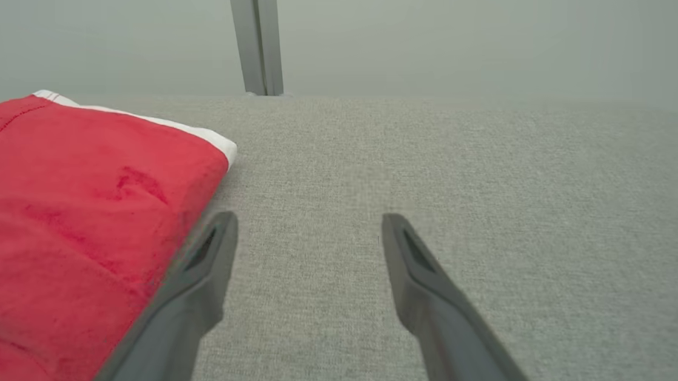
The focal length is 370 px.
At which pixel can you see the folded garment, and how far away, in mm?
(29, 223), 151 mm

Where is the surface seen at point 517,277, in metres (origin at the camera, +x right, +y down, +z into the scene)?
(0.093, 0.046, 0.202)

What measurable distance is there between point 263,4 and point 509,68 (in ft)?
1.41

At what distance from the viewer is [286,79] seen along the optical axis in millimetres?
678

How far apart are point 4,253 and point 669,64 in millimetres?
901

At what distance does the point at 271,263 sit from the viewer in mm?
199

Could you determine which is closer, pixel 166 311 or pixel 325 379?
pixel 166 311

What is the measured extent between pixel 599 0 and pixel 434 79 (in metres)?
0.26

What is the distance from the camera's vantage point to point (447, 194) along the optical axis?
0.25 m

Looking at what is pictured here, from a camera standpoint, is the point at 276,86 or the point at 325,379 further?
the point at 276,86

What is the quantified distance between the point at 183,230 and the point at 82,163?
0.230 ft

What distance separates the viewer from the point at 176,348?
0.07 m

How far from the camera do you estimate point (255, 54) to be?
649 mm

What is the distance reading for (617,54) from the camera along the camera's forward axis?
645 millimetres

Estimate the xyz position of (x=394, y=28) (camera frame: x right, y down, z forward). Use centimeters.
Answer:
(9.1, -26.7, 61.7)

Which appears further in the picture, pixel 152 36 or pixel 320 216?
pixel 152 36

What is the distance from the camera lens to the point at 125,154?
20.0cm

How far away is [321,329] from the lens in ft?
0.56
